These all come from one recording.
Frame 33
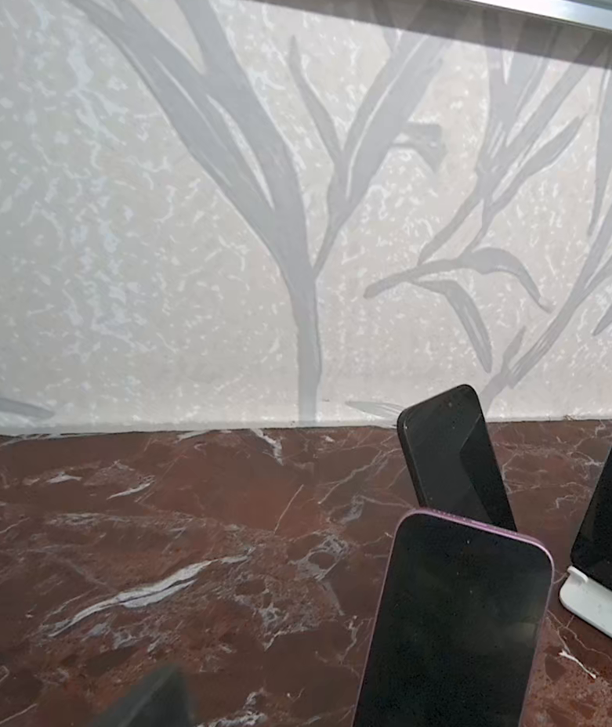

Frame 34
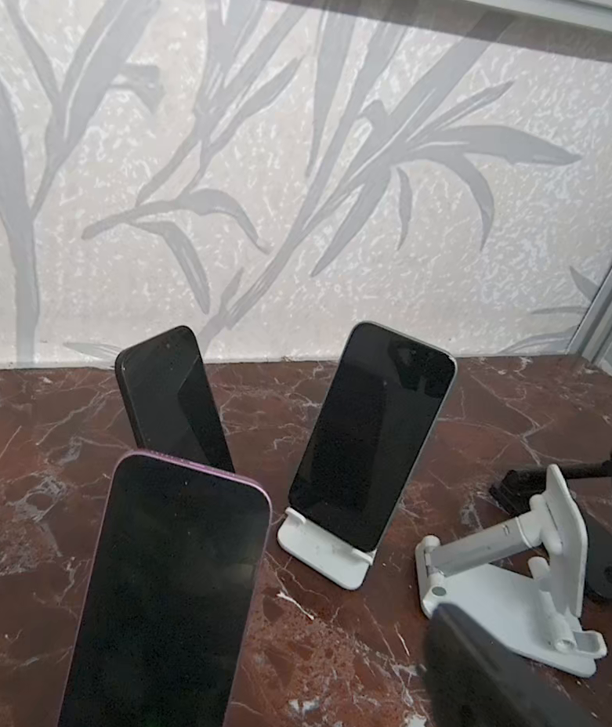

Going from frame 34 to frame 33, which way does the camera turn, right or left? Left.
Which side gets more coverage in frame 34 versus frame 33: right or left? Right.
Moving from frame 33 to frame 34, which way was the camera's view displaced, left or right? Right.
